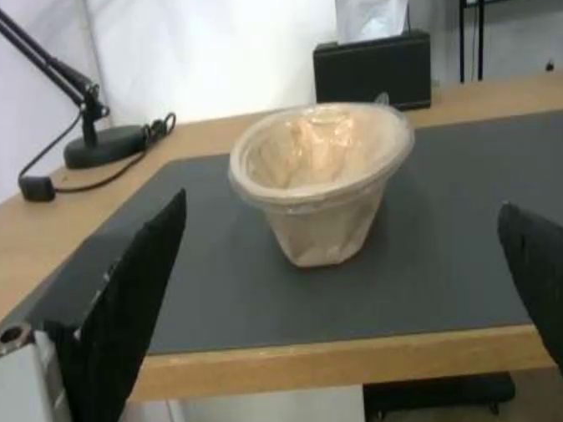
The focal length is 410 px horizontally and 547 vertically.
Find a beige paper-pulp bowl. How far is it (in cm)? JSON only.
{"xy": [317, 164], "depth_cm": 41.0}
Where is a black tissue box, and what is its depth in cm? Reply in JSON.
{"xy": [358, 70], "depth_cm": 68.5}
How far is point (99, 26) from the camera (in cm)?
84.3
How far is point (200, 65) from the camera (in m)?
0.851
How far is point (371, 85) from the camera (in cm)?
68.9
